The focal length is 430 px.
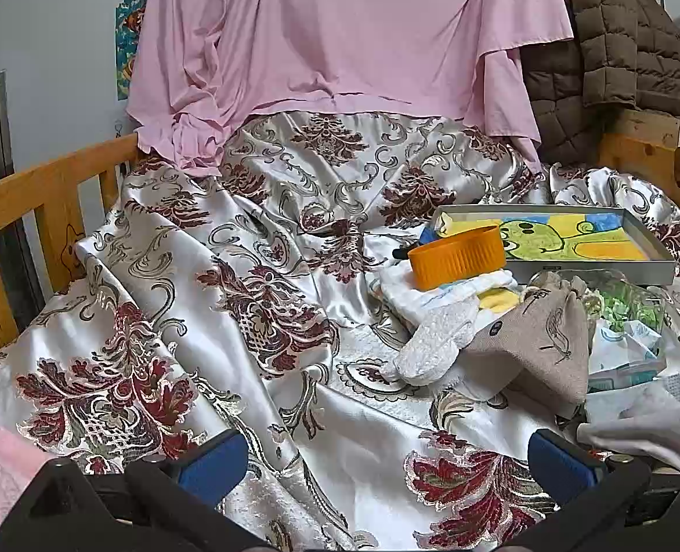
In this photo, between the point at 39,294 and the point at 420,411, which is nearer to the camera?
the point at 420,411

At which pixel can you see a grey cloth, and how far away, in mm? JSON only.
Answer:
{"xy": [656, 428], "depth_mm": 209}

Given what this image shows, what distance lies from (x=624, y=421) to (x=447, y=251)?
24.1cm

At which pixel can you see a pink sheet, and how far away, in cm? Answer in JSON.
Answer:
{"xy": [348, 17], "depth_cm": 111.1}

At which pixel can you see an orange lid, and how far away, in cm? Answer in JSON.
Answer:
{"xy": [456, 263], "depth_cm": 42.2}

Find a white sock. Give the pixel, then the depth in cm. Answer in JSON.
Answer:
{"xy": [433, 344], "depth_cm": 31.9}

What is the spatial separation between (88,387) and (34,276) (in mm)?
1471

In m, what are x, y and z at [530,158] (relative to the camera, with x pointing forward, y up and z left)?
(0.948, 0.294, -0.447)

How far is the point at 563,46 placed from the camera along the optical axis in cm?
87.6

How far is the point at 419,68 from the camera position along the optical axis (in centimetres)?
119.3

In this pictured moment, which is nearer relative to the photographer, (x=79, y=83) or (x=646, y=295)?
(x=646, y=295)

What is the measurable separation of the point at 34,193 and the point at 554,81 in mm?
1125

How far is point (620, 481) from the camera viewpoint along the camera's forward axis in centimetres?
6.9

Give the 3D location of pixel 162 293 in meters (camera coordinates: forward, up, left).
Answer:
(0.374, -0.012, 0.162)

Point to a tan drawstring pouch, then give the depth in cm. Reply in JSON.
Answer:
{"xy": [546, 347], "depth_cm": 28.2}

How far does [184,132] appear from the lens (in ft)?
3.14

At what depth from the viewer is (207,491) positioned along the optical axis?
0.10 meters

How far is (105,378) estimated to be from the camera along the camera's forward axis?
296 millimetres

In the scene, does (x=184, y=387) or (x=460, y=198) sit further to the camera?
(x=460, y=198)

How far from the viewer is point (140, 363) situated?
0.974ft

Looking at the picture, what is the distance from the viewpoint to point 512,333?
0.960 ft

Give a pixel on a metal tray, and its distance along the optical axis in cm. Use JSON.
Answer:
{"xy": [650, 272], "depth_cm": 46.1}

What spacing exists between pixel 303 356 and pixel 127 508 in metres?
0.29
